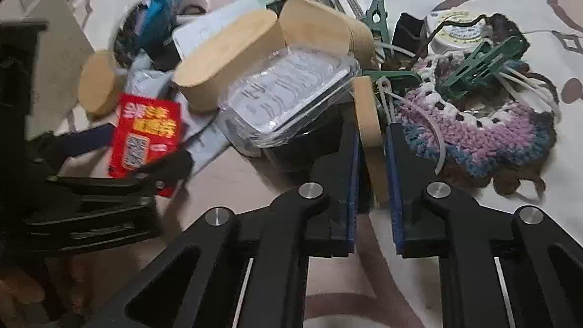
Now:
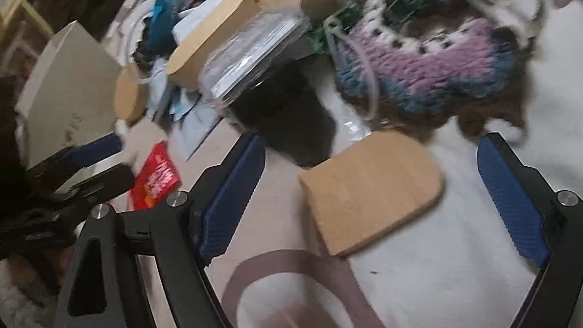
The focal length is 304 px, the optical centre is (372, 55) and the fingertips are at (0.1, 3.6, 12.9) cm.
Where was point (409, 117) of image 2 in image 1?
[469, 179]
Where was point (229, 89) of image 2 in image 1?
[281, 128]
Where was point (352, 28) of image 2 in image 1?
[409, 93]
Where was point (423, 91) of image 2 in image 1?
[480, 159]
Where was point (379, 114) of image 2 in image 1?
[440, 174]
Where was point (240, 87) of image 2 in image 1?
[294, 129]
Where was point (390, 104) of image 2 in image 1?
[459, 168]
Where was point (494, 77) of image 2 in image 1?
[532, 150]
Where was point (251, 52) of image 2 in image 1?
[301, 93]
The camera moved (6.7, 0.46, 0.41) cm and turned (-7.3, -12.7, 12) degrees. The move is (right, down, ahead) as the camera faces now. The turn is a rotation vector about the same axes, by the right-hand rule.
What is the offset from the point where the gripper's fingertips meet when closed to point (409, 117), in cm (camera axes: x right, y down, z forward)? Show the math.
In image 1: (469, 179)
Lens distortion: too large to triangulate
Depth by eye ≈ 12.7 cm
Right of the camera = (x - centre x) × depth / focal length = (409 - 372) × 12.7 / 304 = 1.5 cm
Down from the camera = (y - centre y) × depth / focal length = (117 - 55) × 12.7 / 304 = 2.6 cm
From the fingertips = (right, down, depth) - fingertips = (1.5, 2.6, 12.7) - (0.1, 3.6, 12.9) = (1.4, -1.0, -0.2) cm
Between the fingers? maybe
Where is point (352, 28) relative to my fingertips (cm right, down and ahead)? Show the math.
In image 1: (409, 93)
Lens distortion: small
With the camera's turn undone = (409, 93) rotated by (7.3, 12.7, -12) degrees = (483, 39)
Shift in x = 483 - 352 = 131 px
Pixels from centre = 483 - 372 = 111 px
Depth = (focal length × move right - pixels from centre × move ahead) / shift = (304 × 6.7 - 111 × 0.41) / 131 = (2036.8 - 45.51) / 131 = 1991.29 / 131 = 15.2 cm
Right of the camera = (x - centre x) × depth / focal length = (352 - 372) × 15.2 / 304 = -1.0 cm
Down from the camera = (y - centre y) × depth / focal length = (28 - 55) × 15.2 / 304 = -1.3 cm
From the fingertips = (right, down, depth) - fingertips = (-1.0, -1.3, 15.2) - (0.1, 3.6, 12.9) = (-1.1, -4.9, 2.3) cm
Between the fingers? no
